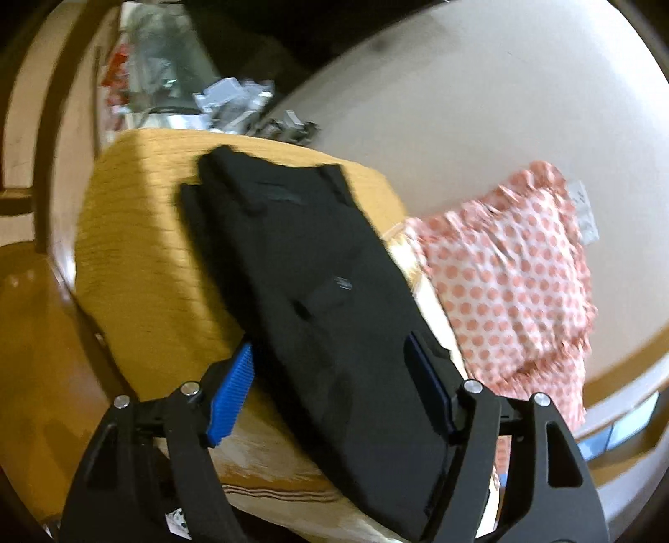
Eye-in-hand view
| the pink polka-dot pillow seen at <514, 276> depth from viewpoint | 46.6 cm. |
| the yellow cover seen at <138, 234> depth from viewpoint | 11.2 cm. |
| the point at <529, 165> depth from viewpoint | 46.1 cm. |
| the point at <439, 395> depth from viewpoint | 7.3 cm. |
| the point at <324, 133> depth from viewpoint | 67.1 cm. |
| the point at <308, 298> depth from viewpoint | 14.0 cm. |
